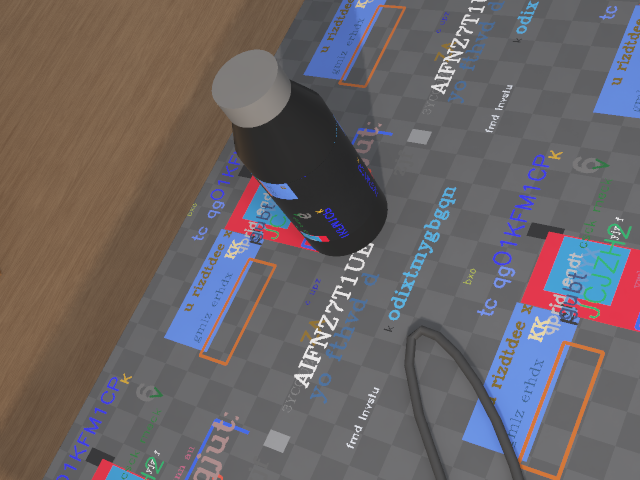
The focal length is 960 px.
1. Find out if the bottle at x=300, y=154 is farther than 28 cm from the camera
Yes
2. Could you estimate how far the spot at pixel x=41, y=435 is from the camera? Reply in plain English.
I'd estimate 154.0 cm.
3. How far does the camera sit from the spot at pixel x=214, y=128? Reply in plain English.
Somewhere near 173.4 cm.
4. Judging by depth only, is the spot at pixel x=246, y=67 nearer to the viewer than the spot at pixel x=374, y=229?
Yes
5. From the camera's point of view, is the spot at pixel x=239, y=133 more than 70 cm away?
No
